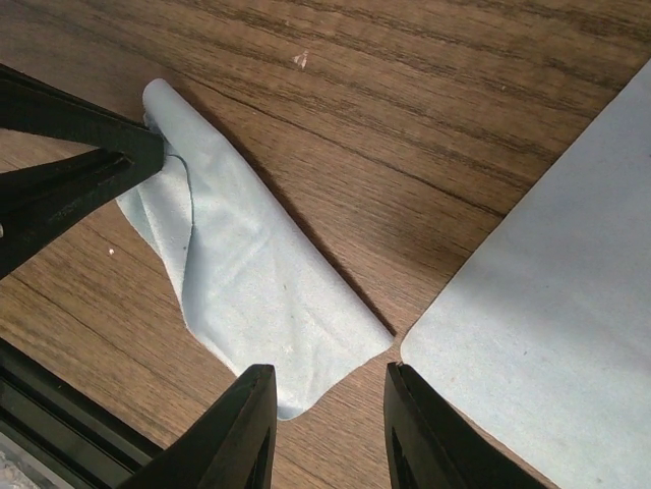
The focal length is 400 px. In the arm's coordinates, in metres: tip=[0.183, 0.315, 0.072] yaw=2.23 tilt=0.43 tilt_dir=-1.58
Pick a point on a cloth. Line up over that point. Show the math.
Cloth: at (260, 295)
Where the gripper would land: (383, 309)
Gap right in the picture ≈ -0.051 m
Gap up in the picture ≈ 0.001 m
Picture right, in the arm's axes = (cos(yaw), sin(yaw)) = (cos(2.23), sin(2.23)) = (-0.612, 0.790)
Picture up, in the arm's axes = (-sin(yaw), cos(yaw)) = (-0.790, -0.612)
Move = gap right * picture right + gap up * picture up = -0.051 * (-0.612, 0.790) + 0.001 * (-0.790, -0.612) = (0.030, -0.041) m
Goal = tip + move = (0.183, 0.315) + (0.030, -0.041) = (0.213, 0.274) m
Length of the move = sqrt(0.030^2 + (-0.041)^2) = 0.051 m
Lined up before moving (within 0.02 m)? 0.051 >= 0.02, so no
